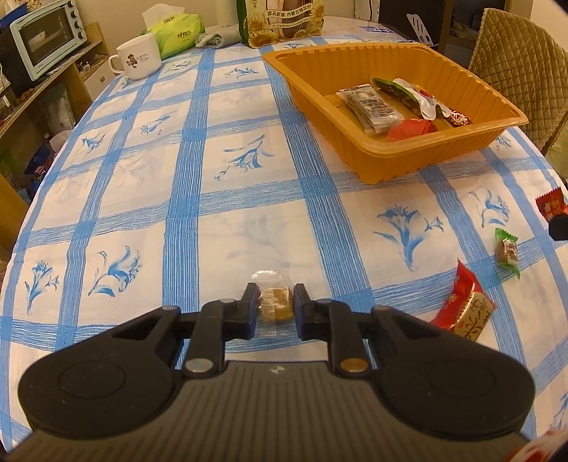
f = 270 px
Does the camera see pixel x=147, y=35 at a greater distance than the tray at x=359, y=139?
yep
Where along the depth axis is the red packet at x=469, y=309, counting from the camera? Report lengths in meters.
0.125 m
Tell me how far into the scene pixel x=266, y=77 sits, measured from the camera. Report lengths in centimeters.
35.9 cm
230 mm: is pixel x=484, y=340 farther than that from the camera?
nope
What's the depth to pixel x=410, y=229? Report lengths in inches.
7.6 in
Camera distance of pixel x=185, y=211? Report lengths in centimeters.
22.0 cm
